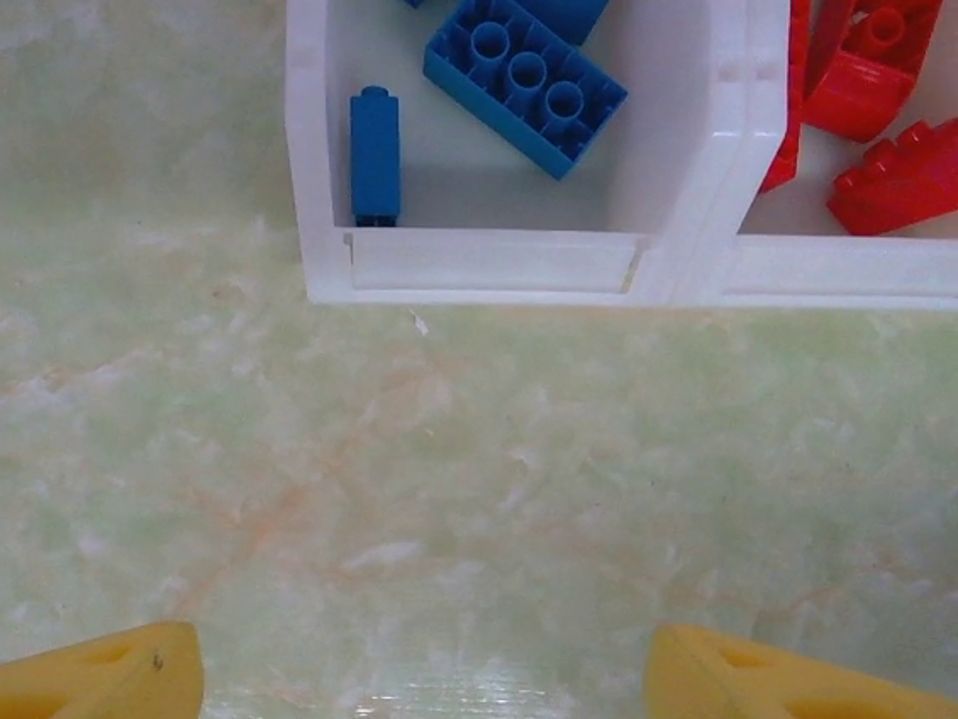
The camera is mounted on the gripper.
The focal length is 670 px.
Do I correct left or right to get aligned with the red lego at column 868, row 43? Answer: right
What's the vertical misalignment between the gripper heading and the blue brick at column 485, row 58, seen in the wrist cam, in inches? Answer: Roughly 2.6 in up.
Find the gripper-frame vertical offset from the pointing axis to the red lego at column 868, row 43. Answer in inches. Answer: It's 2.8 in up.
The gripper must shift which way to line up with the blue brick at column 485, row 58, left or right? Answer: Right!
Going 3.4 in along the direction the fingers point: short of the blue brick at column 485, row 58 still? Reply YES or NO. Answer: YES.
